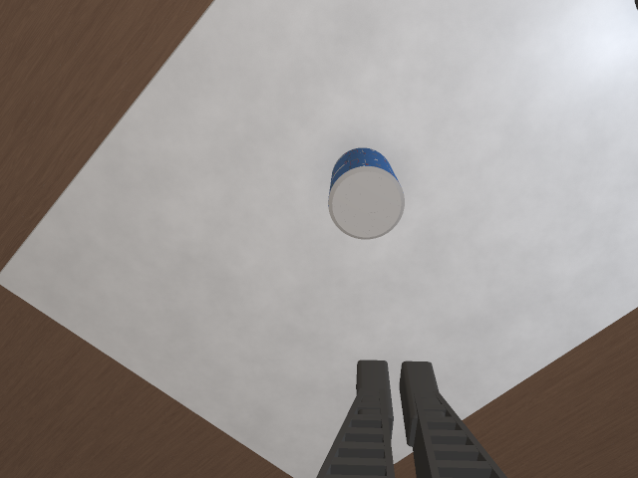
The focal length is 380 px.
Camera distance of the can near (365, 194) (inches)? From the lens, the can near (365, 194) is about 14.1 inches away.
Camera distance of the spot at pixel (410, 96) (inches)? From the lens, the spot at pixel (410, 96) is about 16.7 inches away.
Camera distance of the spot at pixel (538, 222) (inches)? From the lens, the spot at pixel (538, 222) is about 18.5 inches away.
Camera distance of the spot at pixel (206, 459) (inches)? From the lens, the spot at pixel (206, 459) is about 76.2 inches away.
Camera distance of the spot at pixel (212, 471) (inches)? From the lens, the spot at pixel (212, 471) is about 77.5 inches away.
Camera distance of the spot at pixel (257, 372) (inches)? From the lens, the spot at pixel (257, 372) is about 23.3 inches away.
